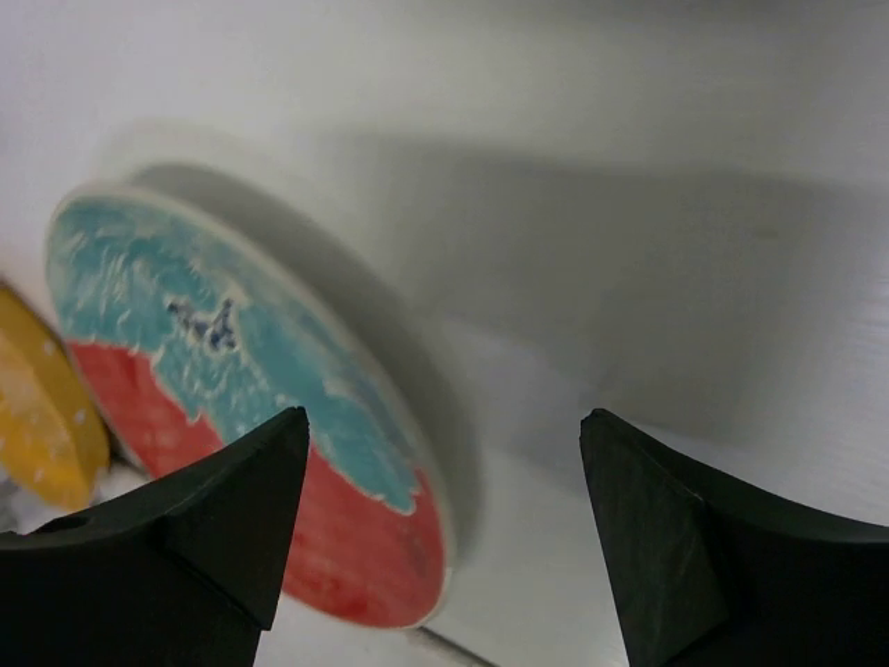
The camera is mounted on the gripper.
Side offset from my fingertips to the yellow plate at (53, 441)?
Left: 0.269 m

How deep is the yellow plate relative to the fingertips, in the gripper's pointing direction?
Around 0.110 m

